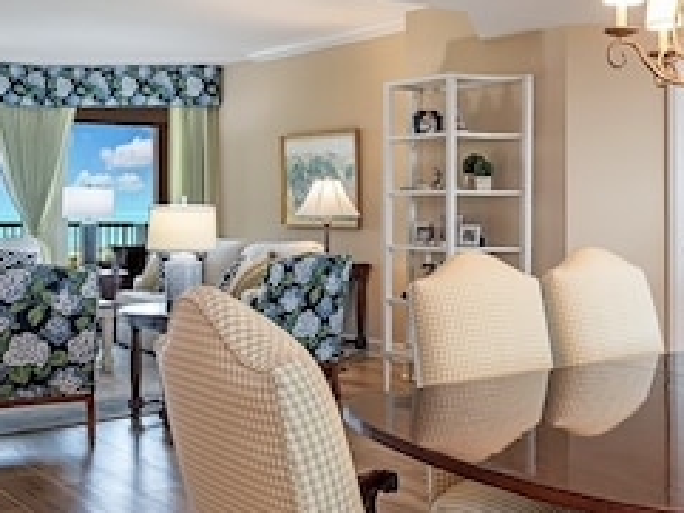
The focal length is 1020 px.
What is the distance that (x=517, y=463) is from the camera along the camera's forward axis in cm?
191

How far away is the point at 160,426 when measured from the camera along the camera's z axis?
5798 mm

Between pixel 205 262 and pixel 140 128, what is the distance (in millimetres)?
2671

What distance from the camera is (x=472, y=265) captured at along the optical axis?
9.82ft

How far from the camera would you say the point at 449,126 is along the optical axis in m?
5.79

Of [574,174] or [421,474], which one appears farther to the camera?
[574,174]

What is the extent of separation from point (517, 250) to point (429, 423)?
3611mm

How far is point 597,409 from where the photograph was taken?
2.36m

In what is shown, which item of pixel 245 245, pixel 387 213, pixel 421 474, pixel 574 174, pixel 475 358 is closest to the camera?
pixel 475 358

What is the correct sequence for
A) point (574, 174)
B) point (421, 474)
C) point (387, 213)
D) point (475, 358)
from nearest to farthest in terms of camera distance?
1. point (475, 358)
2. point (421, 474)
3. point (574, 174)
4. point (387, 213)

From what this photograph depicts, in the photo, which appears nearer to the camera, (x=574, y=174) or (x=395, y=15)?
(x=574, y=174)

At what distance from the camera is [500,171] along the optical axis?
604 cm

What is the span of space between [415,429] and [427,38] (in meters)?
4.80

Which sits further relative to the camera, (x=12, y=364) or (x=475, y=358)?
(x=12, y=364)

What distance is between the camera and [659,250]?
5.48 metres

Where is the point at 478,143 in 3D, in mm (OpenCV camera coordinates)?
(840, -694, 6179)

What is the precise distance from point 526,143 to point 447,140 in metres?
0.48

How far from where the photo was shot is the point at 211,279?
8844 millimetres

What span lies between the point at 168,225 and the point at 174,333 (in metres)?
5.37

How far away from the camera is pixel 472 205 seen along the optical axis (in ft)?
20.4

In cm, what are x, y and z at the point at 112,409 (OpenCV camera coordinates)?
(-127, 87, 622)

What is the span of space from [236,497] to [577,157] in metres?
4.16

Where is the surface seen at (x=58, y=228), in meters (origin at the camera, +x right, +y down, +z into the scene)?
(-2.72, -0.30, 10.69)
